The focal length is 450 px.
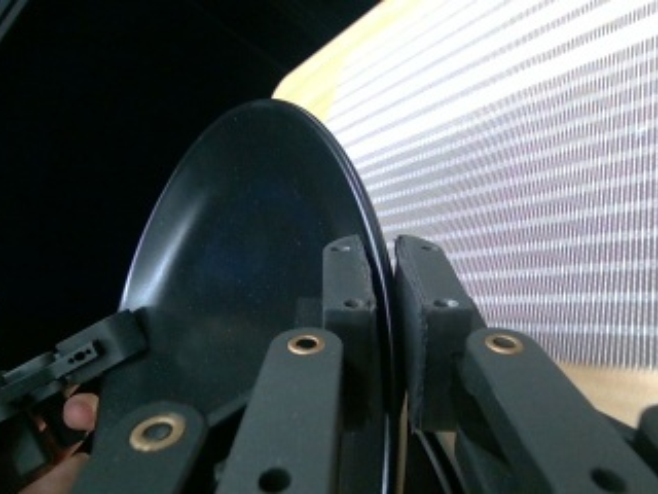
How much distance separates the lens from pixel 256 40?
1341 millimetres

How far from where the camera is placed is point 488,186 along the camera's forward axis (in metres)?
0.240

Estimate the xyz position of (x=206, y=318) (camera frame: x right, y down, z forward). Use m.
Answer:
(-0.053, 0.031, 0.197)

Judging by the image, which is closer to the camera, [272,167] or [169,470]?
[169,470]

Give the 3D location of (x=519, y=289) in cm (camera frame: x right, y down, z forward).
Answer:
(8.6, 1.9, 19.9)

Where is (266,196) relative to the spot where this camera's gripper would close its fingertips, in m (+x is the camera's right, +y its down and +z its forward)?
(-0.037, -0.026, 0.064)

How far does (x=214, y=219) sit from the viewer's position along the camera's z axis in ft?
0.665

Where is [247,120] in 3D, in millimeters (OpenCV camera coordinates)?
(-32, -51, 180)

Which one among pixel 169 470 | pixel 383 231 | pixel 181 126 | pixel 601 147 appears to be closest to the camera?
pixel 169 470

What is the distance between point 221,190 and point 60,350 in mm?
123

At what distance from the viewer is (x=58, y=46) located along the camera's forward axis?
1043mm

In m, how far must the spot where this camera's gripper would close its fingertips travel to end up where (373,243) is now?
0.016

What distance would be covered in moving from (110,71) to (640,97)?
120.5cm

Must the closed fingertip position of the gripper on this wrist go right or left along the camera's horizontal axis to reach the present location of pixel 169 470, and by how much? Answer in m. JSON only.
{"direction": "left", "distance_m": 0.029}

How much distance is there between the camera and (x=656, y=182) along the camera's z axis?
171mm

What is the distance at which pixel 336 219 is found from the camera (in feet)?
0.431

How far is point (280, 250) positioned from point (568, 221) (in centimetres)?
12.8

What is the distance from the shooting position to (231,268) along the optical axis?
0.190m

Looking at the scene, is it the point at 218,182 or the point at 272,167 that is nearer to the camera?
the point at 272,167

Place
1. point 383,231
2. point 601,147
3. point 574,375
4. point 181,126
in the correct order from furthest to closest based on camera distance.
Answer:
point 181,126 > point 383,231 > point 601,147 > point 574,375

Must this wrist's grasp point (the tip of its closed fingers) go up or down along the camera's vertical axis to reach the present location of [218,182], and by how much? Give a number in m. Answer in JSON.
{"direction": "up", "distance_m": 0.035}

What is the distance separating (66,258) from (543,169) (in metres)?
1.214

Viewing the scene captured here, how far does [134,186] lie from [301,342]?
125.5 centimetres

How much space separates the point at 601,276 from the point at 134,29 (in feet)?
4.156

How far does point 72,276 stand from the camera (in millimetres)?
1169

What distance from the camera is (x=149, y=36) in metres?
1.162

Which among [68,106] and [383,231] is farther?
[68,106]
